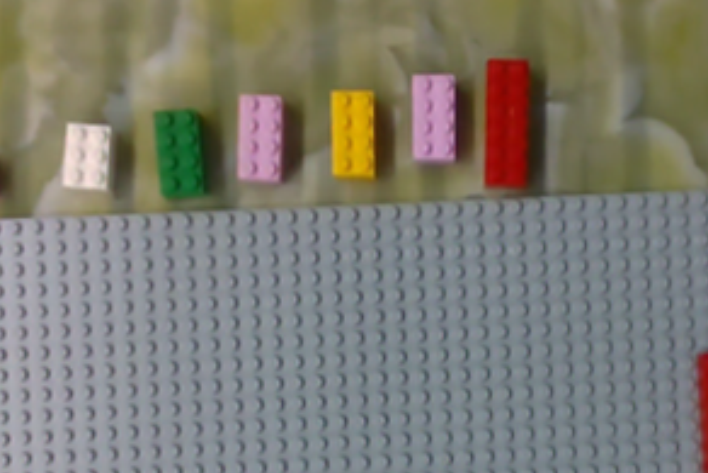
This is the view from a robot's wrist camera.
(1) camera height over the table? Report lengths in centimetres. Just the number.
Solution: 41.9
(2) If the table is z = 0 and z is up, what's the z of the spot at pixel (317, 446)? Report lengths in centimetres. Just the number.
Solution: 0.0
